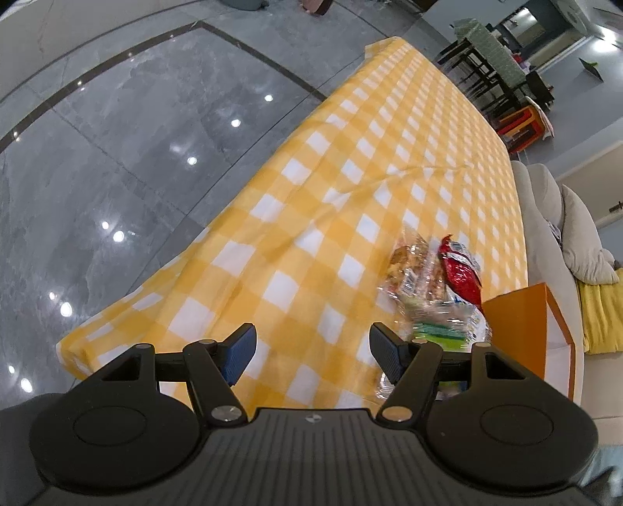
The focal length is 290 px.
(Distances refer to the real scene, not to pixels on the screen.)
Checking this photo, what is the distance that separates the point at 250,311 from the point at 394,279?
15.2cm

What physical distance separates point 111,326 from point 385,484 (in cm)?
25.6

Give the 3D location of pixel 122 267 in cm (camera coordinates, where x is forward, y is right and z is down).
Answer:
(53.6, -41.3, 2.0)

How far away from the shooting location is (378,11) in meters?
2.287

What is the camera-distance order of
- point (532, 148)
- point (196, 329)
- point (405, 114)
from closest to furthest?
point (196, 329)
point (405, 114)
point (532, 148)

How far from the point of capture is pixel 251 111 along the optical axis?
857 mm

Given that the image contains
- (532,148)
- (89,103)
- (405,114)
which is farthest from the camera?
(532,148)

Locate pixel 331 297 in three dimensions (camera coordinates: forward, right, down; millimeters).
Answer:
(270, 18, 38)

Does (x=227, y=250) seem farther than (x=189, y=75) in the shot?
No

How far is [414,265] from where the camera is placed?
0.997 feet

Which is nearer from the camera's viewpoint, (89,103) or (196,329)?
(196,329)

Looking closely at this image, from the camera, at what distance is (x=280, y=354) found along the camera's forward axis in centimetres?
22.7

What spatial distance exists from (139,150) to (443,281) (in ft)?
2.470

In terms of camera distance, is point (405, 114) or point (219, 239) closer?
point (219, 239)

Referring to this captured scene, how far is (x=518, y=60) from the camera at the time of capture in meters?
2.035

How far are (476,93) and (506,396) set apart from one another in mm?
3959

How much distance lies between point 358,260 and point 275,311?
10.9 centimetres

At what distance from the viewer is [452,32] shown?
3175 mm

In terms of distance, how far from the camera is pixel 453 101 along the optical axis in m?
0.713

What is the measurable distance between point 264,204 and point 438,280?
21.4 centimetres

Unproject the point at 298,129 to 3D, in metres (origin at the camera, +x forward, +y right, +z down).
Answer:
(0.348, -0.017, -0.165)

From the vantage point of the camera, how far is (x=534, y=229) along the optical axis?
825 millimetres

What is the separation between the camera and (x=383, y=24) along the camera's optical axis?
2.115 metres
